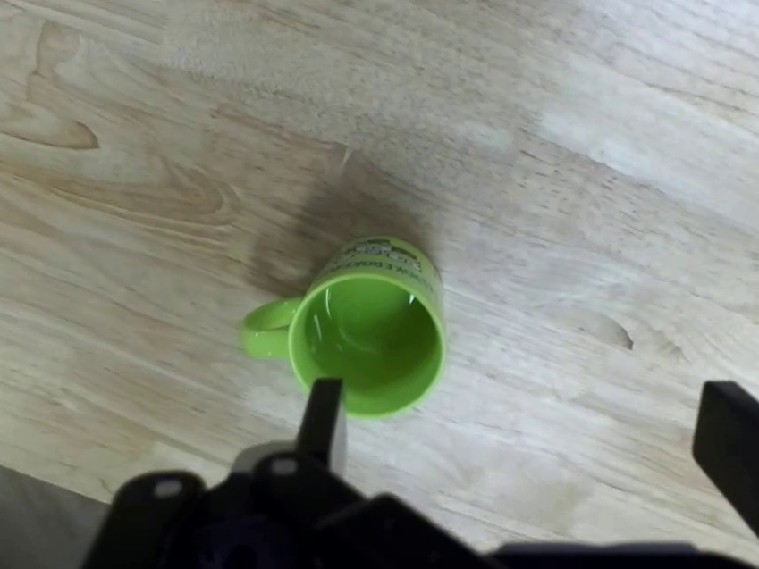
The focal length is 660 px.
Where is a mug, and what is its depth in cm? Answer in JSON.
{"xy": [357, 333], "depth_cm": 44.3}
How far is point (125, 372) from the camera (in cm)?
46.8
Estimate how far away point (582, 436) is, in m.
0.47
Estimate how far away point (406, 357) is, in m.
0.42
